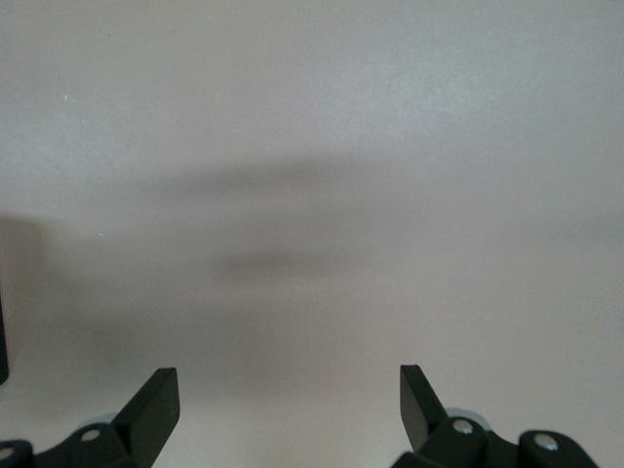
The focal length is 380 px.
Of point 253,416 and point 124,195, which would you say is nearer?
point 124,195

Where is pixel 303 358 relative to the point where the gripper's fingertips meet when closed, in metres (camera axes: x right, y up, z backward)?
(-0.003, -0.095, -0.311)

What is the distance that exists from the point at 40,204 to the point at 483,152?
0.514 meters

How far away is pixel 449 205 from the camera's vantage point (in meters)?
0.409

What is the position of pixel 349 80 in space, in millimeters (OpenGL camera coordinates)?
(36, 159, -385)

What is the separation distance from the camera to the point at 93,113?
418 mm

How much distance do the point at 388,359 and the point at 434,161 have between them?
24.3 cm

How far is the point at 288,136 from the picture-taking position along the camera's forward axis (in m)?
0.405

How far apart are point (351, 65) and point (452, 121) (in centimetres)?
11.8

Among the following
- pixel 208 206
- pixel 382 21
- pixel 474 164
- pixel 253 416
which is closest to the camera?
pixel 382 21

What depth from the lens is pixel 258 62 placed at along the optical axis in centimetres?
38.8

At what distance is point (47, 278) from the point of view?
478 millimetres

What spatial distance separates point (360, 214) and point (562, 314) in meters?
0.260

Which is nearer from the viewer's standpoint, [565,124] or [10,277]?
[565,124]

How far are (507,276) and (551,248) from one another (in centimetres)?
5.5

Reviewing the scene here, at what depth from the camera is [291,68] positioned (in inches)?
15.24

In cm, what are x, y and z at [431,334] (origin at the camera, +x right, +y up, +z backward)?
(14.0, -11.9, -45.1)

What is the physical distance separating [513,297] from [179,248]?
0.393 metres

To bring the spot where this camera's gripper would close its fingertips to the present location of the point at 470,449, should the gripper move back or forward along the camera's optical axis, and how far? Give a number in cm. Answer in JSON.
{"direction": "back", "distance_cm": 7.0}

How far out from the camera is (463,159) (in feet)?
1.296

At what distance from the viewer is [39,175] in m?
0.442

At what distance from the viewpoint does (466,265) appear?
425 mm

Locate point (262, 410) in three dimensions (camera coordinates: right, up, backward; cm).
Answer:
(-6.9, -23.4, -50.1)

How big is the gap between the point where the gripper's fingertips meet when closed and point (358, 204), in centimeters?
27.7

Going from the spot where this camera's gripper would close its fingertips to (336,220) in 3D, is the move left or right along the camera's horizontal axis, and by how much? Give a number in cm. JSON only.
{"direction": "right", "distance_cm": 3.6}

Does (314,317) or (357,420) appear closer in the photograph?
(314,317)

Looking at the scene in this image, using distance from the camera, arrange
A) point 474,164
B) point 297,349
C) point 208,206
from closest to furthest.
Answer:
point 474,164, point 208,206, point 297,349
